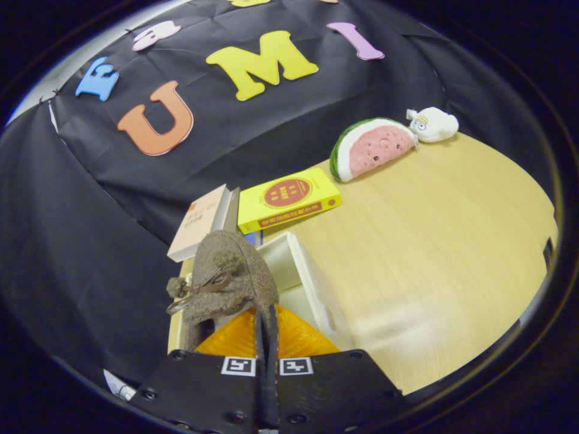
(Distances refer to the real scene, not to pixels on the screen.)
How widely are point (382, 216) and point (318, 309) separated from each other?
325 millimetres

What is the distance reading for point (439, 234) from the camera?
0.305m

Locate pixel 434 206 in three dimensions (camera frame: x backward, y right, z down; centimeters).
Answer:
(-35.6, 33.9, -2.9)

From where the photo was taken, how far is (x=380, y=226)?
0.396m

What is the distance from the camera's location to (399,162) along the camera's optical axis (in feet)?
1.715

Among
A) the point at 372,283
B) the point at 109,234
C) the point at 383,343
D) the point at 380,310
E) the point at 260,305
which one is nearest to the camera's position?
the point at 260,305

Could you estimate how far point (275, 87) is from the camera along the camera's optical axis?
22.82 inches

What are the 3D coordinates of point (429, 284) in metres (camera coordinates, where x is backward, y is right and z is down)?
(-0.251, 0.248, 0.131)

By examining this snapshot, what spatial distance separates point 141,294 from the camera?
63.0 centimetres

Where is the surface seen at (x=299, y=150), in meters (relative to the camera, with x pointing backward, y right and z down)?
(-0.764, 0.045, -0.316)

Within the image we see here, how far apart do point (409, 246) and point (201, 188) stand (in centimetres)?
79.6

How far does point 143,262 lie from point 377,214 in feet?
3.213

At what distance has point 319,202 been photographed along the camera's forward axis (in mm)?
481

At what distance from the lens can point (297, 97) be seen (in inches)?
24.37

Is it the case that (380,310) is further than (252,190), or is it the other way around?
(252,190)

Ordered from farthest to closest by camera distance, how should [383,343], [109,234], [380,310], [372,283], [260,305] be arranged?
1. [109,234]
2. [372,283]
3. [380,310]
4. [383,343]
5. [260,305]

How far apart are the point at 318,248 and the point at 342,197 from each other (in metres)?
0.187

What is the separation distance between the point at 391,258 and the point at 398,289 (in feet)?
0.247

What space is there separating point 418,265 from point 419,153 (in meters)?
0.457

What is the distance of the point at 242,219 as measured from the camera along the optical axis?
490 mm

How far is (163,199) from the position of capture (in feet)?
2.491

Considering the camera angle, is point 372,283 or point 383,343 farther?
point 372,283

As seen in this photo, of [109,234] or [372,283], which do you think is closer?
[372,283]
